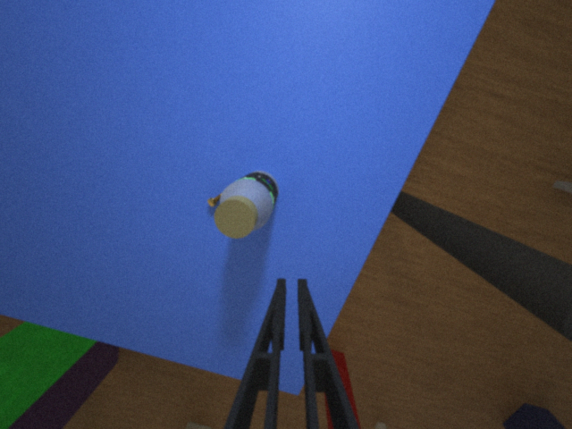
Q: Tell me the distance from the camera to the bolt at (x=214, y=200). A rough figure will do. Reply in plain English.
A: 25 cm.
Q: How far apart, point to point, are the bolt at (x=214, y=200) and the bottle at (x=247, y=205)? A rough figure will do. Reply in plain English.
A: roughly 12 cm
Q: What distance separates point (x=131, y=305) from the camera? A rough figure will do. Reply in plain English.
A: Maybe 32 cm.
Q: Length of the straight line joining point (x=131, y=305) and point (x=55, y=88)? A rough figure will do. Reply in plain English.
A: About 29 cm apart.
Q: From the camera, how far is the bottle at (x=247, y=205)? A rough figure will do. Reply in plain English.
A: I'd say 15 cm.
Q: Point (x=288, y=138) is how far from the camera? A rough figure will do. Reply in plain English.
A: That's 23 cm.
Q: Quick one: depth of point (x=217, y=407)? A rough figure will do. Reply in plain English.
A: Estimated at 176 cm.
